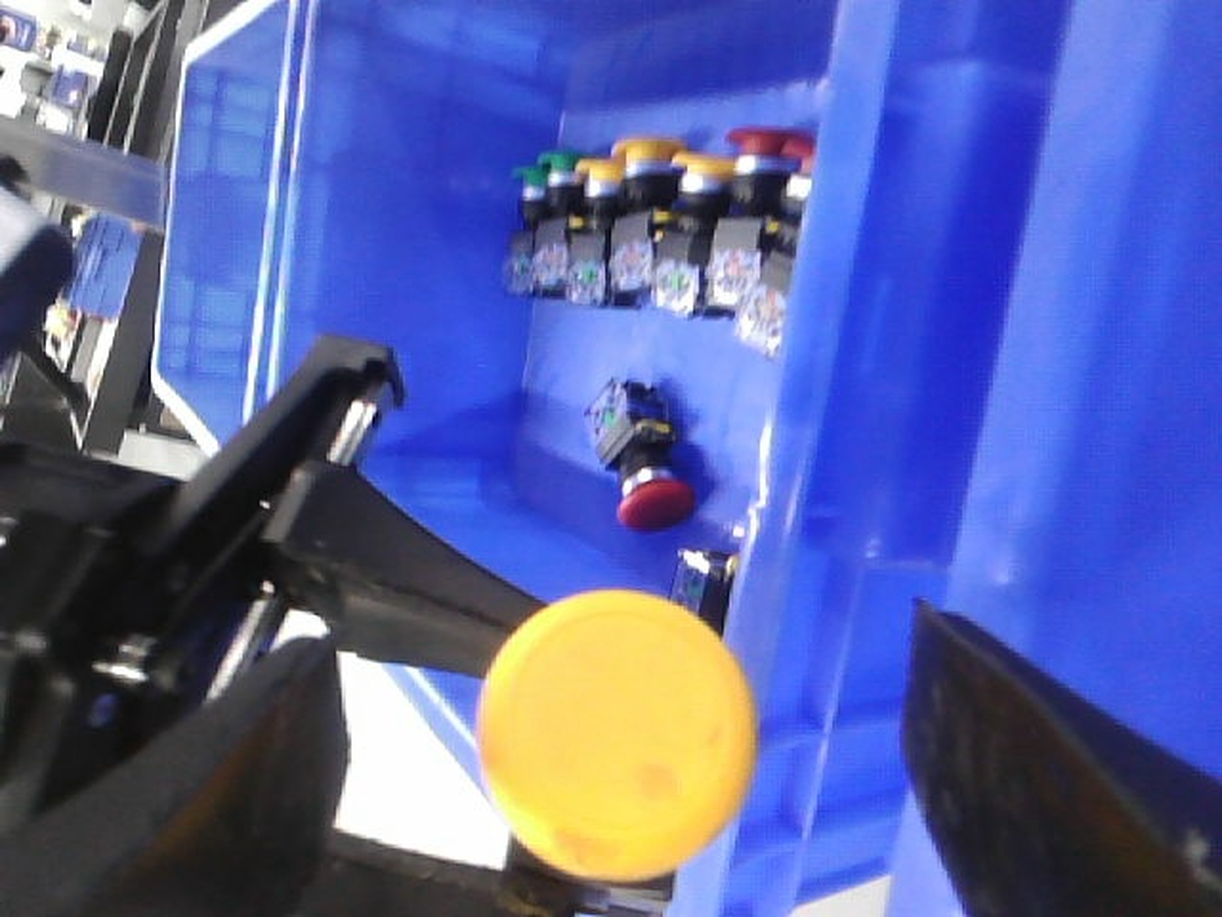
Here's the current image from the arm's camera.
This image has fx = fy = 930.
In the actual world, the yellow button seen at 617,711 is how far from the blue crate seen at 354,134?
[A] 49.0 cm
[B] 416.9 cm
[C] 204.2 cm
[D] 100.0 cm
[A]
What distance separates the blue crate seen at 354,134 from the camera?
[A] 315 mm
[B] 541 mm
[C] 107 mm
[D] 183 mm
[B]
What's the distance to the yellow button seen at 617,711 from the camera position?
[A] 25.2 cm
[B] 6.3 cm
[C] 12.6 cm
[C]
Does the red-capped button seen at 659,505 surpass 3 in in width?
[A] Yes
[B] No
[B]
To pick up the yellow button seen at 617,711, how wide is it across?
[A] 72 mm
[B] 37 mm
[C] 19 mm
[B]
